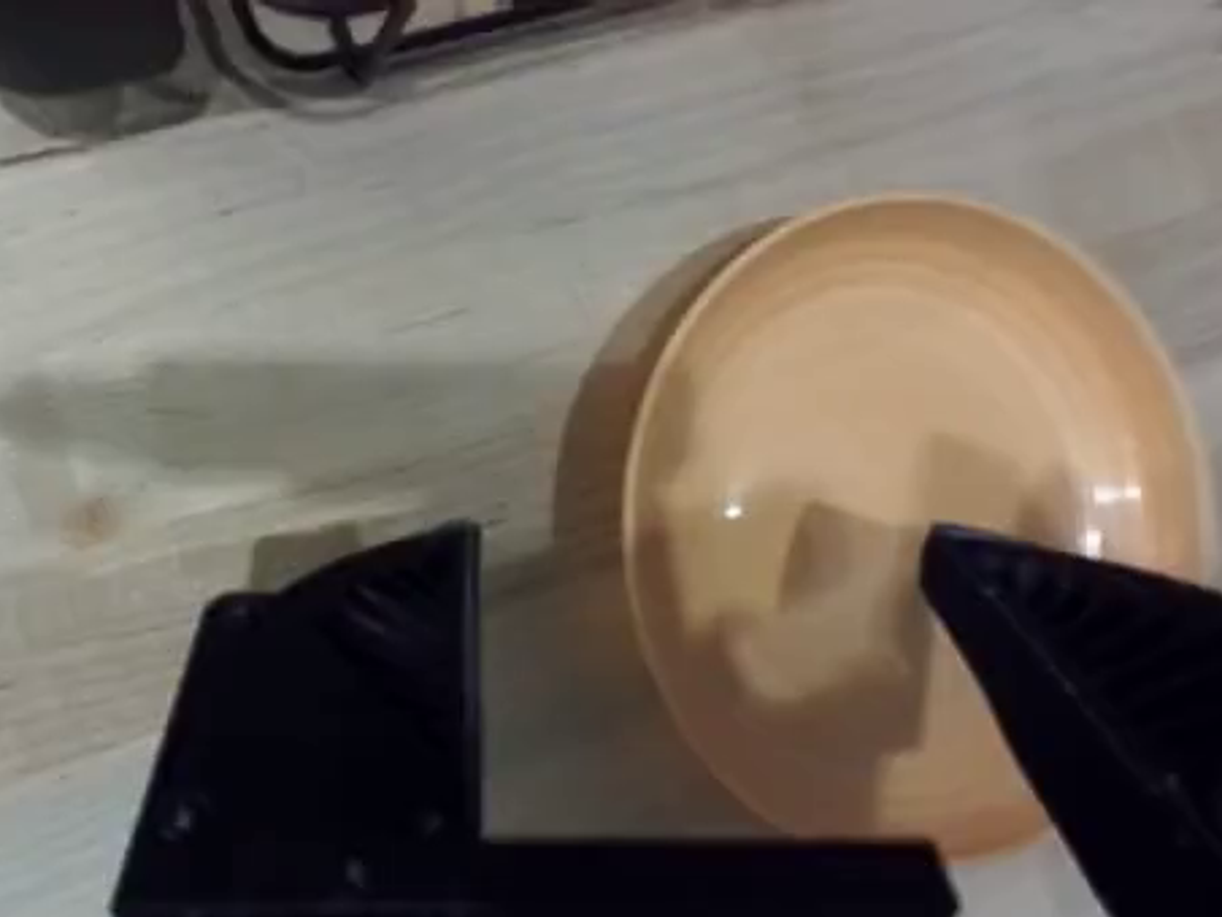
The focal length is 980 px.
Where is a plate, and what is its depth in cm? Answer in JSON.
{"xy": [898, 515], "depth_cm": 27.7}
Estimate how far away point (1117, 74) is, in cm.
30.8
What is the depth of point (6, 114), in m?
0.231
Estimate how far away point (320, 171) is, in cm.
24.7
